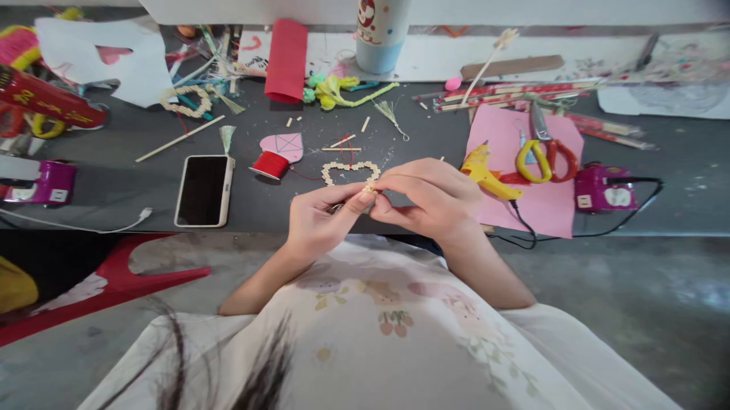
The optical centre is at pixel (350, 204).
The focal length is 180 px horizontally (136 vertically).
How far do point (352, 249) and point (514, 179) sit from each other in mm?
335

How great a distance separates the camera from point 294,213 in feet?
0.53

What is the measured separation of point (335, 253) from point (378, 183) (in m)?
0.19

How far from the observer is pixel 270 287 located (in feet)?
0.67

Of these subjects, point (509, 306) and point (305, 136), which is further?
point (305, 136)

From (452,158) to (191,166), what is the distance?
1.542ft

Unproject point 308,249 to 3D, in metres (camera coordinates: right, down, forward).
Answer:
(-0.039, 0.055, 0.167)

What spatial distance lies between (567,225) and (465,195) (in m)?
0.37

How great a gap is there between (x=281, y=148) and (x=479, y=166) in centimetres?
35.0

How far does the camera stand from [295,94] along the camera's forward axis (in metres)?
0.32

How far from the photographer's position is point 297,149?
12.98 inches

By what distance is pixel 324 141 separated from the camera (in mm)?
337

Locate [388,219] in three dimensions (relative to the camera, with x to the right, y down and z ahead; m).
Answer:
(0.034, 0.016, 0.157)

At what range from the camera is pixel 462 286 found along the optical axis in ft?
0.64

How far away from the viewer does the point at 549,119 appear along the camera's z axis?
33.8 cm

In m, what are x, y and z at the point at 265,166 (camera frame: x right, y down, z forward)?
(-0.137, -0.082, 0.291)

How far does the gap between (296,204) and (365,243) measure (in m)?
0.24

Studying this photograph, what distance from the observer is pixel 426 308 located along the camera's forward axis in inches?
6.53

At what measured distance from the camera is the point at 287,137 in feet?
1.10
